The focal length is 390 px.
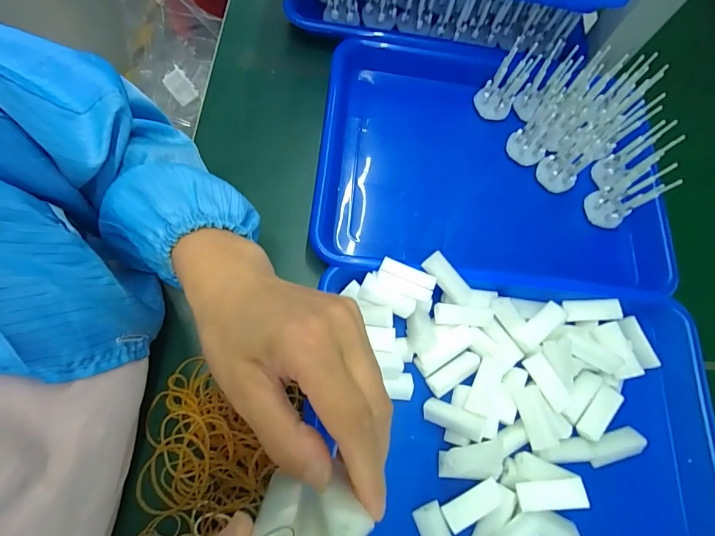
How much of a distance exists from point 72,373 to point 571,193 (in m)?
0.428

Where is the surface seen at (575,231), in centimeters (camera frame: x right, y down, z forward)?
(21.9, -3.7, 38.7)

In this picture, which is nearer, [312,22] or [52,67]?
[52,67]

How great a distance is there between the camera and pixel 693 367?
12.94 inches

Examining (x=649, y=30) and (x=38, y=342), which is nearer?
(x=38, y=342)

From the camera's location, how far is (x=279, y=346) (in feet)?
0.540

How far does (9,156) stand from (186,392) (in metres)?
0.188

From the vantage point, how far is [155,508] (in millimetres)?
278

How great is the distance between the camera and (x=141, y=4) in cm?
85.5

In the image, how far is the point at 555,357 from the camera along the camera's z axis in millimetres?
319

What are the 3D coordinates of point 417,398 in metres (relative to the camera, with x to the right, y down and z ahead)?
(0.048, 0.106, 0.314)

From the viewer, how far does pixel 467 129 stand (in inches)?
16.56

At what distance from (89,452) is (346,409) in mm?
154

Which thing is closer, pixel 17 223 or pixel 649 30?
pixel 17 223

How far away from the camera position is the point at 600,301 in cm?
33.9

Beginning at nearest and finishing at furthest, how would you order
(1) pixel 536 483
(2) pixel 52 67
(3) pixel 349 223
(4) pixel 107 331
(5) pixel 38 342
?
(5) pixel 38 342, (4) pixel 107 331, (2) pixel 52 67, (1) pixel 536 483, (3) pixel 349 223

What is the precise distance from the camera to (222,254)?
0.738 feet

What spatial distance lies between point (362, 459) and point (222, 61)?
405 mm

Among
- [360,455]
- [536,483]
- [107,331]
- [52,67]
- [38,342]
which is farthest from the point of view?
[536,483]

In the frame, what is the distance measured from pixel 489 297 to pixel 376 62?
0.272 meters

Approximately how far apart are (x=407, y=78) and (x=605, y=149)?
0.218 metres

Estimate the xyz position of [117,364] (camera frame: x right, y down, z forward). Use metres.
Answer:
(-0.139, 0.056, 0.224)

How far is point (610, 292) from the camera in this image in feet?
1.104
